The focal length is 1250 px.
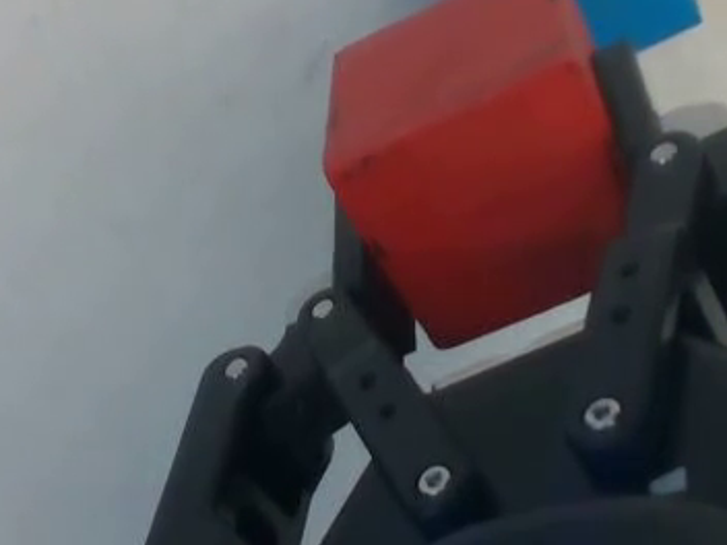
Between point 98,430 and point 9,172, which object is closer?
point 9,172

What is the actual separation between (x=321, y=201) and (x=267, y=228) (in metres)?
0.022

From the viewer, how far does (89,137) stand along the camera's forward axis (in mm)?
399

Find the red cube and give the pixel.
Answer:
(482, 155)

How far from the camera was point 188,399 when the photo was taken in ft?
1.531

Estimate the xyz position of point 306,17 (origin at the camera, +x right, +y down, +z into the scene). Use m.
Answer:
(-0.016, -0.074, 0.369)

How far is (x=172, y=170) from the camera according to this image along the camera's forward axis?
405 mm

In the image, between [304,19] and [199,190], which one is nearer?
[304,19]

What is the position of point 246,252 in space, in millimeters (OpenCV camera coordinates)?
(-39, -7, 423)

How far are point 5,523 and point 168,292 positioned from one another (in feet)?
0.491

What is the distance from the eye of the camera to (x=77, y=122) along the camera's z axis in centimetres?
39.6

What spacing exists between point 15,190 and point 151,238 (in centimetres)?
4.6

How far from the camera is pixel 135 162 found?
0.404 m

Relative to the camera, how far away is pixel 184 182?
40.7cm

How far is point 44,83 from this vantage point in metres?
0.389

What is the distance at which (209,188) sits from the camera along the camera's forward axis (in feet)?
1.338

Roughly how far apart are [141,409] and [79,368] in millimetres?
28

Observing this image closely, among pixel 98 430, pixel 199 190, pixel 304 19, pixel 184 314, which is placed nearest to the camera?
pixel 304 19
